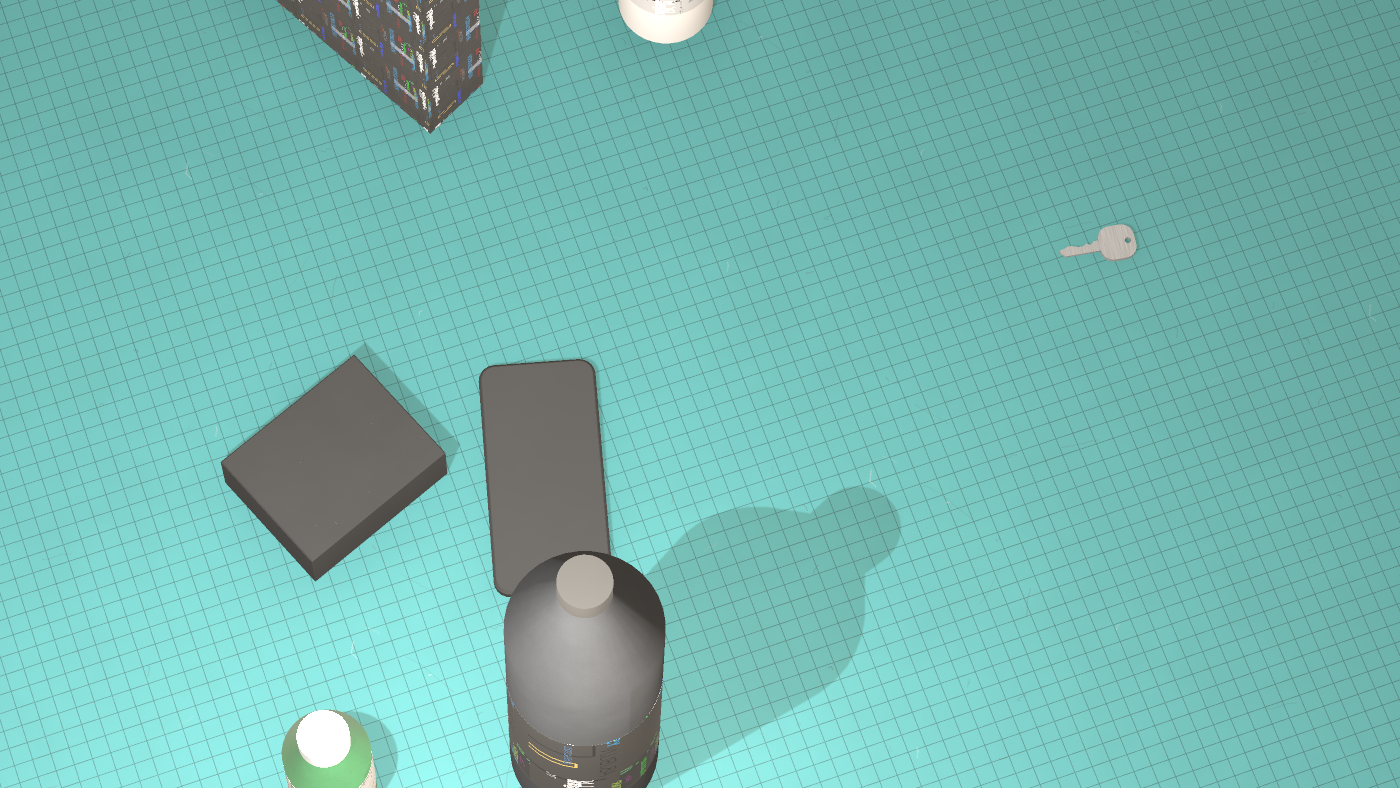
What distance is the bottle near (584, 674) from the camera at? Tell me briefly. Depth: 2.28 m.
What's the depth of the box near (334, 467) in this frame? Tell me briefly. Depth: 2.55 m.
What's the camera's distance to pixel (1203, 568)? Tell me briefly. 2.58 m.
